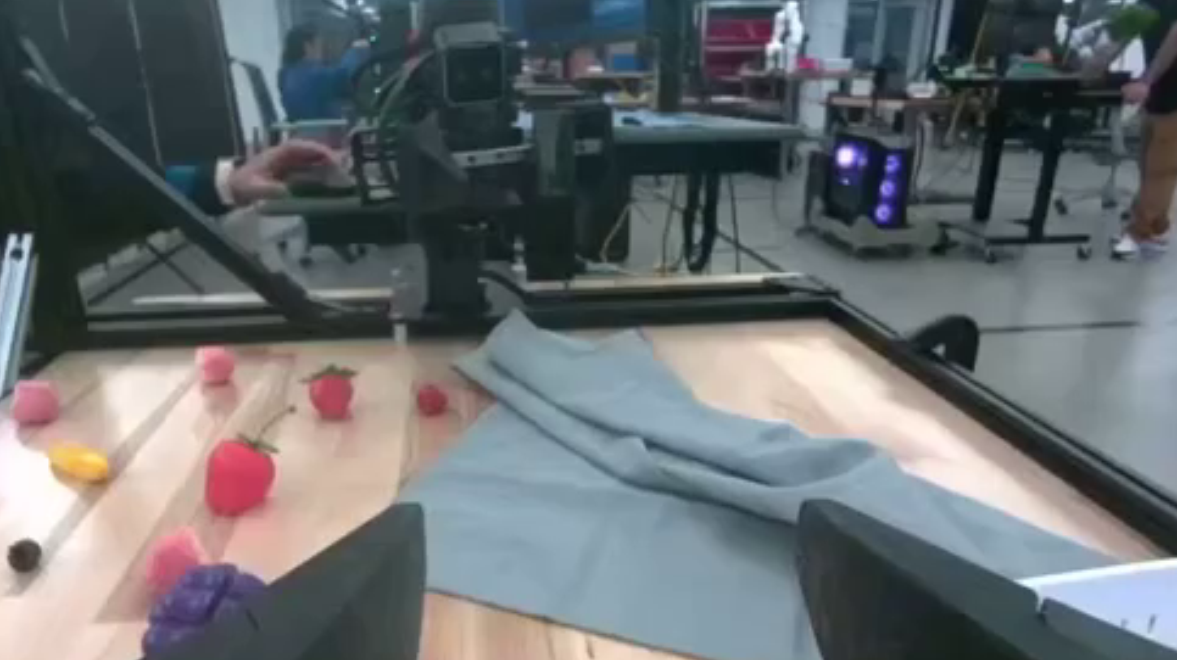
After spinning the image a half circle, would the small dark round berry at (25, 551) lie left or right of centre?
Right

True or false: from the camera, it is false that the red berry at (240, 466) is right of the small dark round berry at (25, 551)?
False

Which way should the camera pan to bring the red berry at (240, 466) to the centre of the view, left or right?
Left

